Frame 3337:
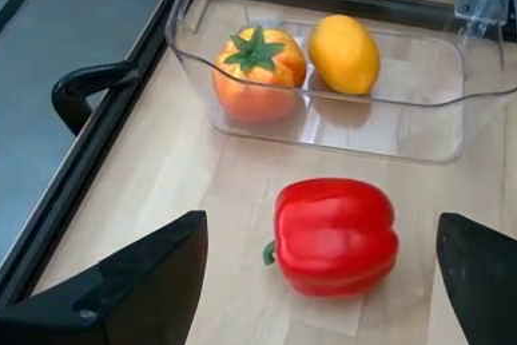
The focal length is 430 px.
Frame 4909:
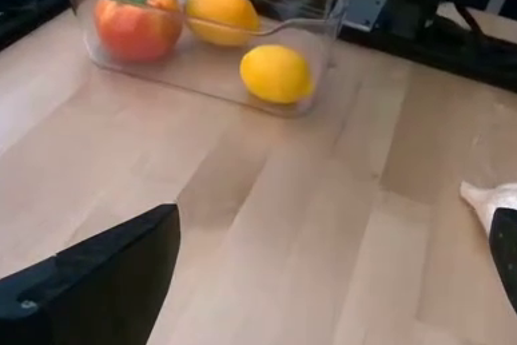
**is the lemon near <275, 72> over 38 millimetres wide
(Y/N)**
Y

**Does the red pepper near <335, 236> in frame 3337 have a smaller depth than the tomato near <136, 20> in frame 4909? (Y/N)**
Y

